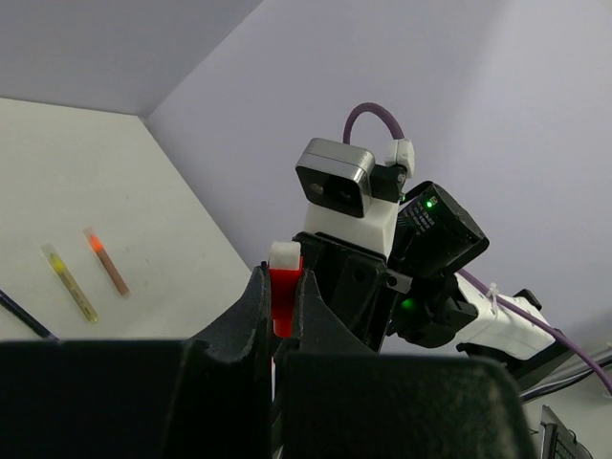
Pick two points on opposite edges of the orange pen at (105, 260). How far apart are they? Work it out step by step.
True span ≈ 11.9 cm
Edge pixels: (86, 228), (126, 296)
Span in the image = √((126 − 86)² + (296 − 228)²) = 79 px
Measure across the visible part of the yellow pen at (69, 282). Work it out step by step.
True span ≈ 12.0 cm
Edge pixels: (45, 246), (95, 321)
Span in the image = √((95 − 45)² + (321 − 246)²) = 90 px
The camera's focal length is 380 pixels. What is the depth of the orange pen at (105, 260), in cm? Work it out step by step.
Depth = focal length × true span / span in the image = 380 × 11.9 / 79 = 57.2 cm
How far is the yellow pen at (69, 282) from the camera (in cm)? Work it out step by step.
Depth = focal length × true span / span in the image = 380 × 12.0 / 90 = 50.7 cm
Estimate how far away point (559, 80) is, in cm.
70.5
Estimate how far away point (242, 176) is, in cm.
88.6
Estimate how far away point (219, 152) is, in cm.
88.7
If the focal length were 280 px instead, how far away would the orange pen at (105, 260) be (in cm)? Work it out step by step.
Depth = focal length × true span / span in the image = 280 × 11.9 / 79 = 42.2 cm
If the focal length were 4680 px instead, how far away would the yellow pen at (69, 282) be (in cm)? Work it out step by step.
Depth = focal length × true span / span in the image = 4680 × 12.0 / 90 = 624.0 cm
